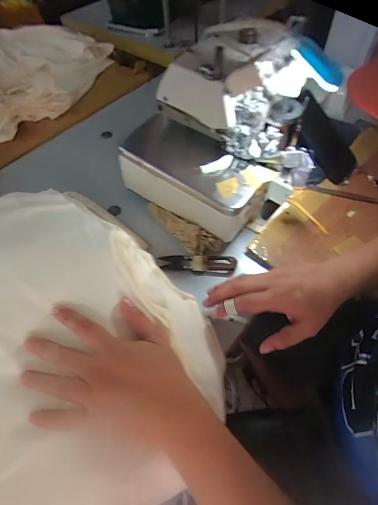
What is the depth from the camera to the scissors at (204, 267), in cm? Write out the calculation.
Edge pixels: (156, 261), (236, 266)
True size across the line of sight ≈ 12.0 cm
Size in pixels = √((236 - 156)² + (266 - 261)²) = 80 px
Focal length ≈ 310 px
Depth = focal length × true size / size in pixels = 310 × 12.0 / 80 = 46.5 cm
